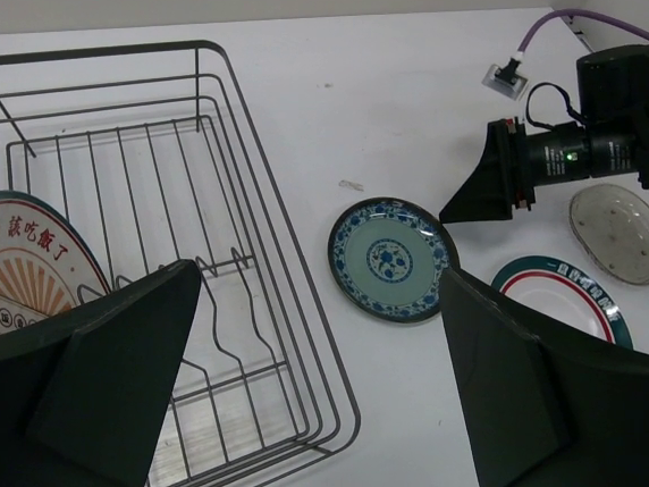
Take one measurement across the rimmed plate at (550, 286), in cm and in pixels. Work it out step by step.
Physical size: about 15.0 cm
Edges: (506, 265), (624, 320)
Size in pixels = sqrt((624 - 506)^2 + (320 - 265)^2) = 130 px
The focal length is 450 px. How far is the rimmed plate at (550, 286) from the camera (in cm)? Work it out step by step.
Depth = focal length * physical size / size in pixels = 450 * 15.0 / 130 = 51.9 cm
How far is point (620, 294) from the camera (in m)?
0.545
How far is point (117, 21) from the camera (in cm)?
58.5
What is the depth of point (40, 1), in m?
0.533
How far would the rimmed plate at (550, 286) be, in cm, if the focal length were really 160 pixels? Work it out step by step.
Depth = focal length * physical size / size in pixels = 160 * 15.0 / 130 = 18.5 cm
